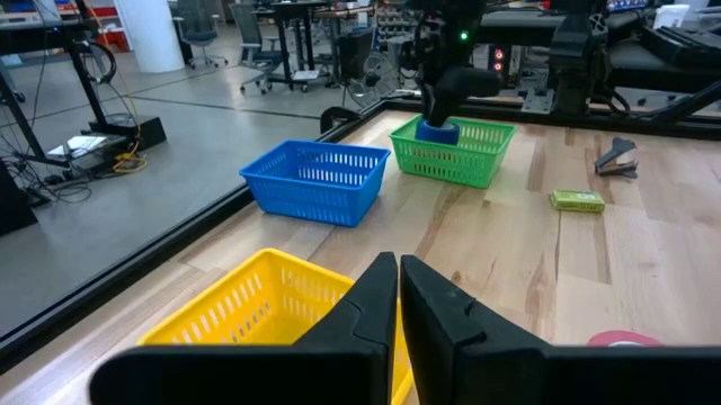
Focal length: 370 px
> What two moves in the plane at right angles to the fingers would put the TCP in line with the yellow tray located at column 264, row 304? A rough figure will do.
Left 9 cm, then down 12 cm
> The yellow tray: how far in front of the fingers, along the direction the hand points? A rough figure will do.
16 cm
